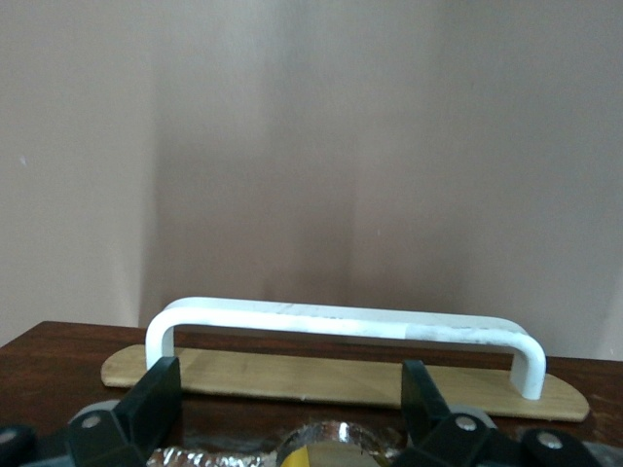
i need the depth for the spot at (195, 255)
(in cm) A rough figure will do.
Answer: 32
Estimate the distance between the camera and the spot at (604, 184). (in cm) A rough figure will do.
Answer: 28
Measure the spot at (132, 147) to the spot at (418, 224), straight line. (in cm) A rough figure will do.
Answer: 23
What's the length of the vector from the spot at (597, 157) to the spot at (54, 98)? (in cm) A rough figure will do.
Answer: 41
Out of the spot at (418, 224) and the spot at (373, 440), which one is the farther away?
Answer: spot at (418, 224)
